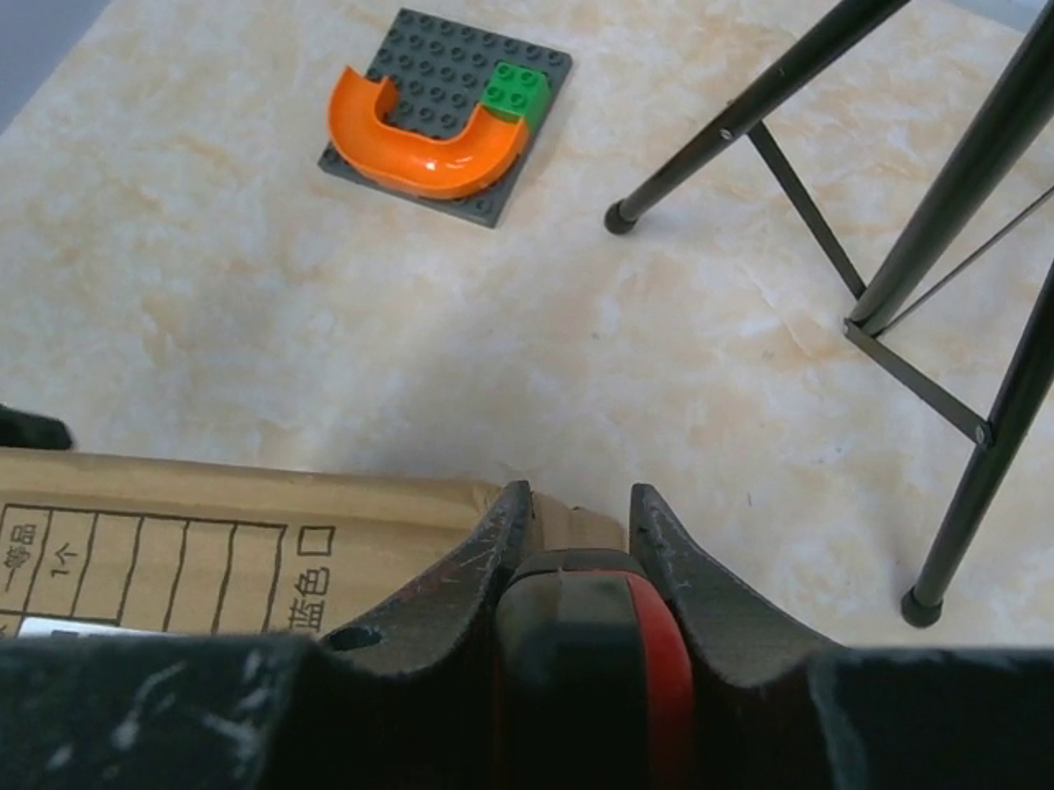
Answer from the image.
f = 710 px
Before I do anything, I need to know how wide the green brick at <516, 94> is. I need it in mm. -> 38 millimetres
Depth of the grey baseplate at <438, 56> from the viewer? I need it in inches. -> 18.4 inches
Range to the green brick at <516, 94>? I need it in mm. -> 431 millimetres
